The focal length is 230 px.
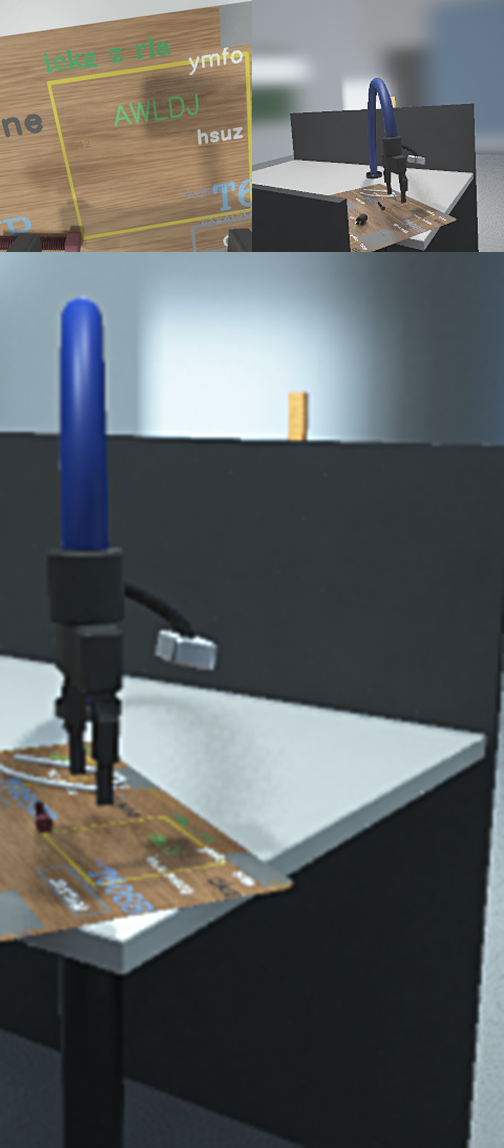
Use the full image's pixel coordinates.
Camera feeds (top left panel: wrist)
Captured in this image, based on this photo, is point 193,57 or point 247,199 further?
point 247,199

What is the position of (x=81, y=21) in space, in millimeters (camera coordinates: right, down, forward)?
(-29, -69, 152)

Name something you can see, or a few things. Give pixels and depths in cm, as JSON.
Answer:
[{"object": "bolt", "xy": [46, 242], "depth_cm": 17.5}]

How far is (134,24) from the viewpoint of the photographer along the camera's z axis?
15.3 cm

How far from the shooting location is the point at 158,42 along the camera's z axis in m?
0.156

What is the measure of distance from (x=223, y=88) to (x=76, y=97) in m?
0.106

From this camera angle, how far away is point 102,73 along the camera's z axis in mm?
160

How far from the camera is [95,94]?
16.2cm

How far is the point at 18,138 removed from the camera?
0.551 feet

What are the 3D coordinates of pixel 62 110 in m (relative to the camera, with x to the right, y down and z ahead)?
(-0.045, -0.011, 0.164)

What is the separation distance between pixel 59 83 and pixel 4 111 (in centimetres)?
4.4

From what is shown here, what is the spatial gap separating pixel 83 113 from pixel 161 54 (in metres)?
0.068

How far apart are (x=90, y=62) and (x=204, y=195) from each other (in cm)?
13.4

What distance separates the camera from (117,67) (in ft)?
0.522

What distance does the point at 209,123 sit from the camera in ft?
0.555

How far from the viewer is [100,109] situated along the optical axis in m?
0.165

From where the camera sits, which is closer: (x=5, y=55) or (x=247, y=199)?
(x=5, y=55)
